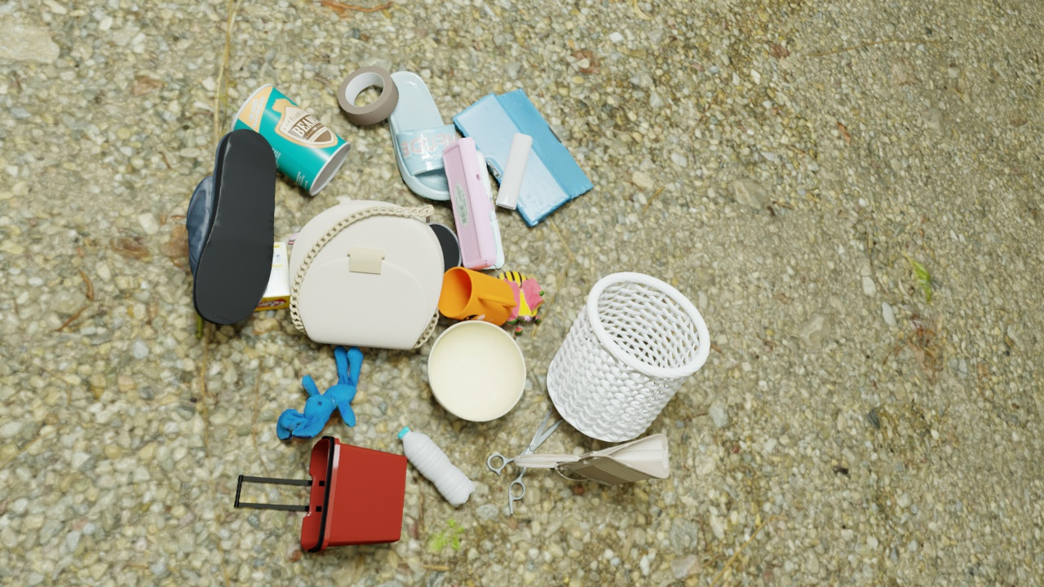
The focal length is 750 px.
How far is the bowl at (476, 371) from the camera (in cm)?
112.8
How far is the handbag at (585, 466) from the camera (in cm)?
109.6
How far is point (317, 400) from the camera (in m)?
1.012
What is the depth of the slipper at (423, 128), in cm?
122.4
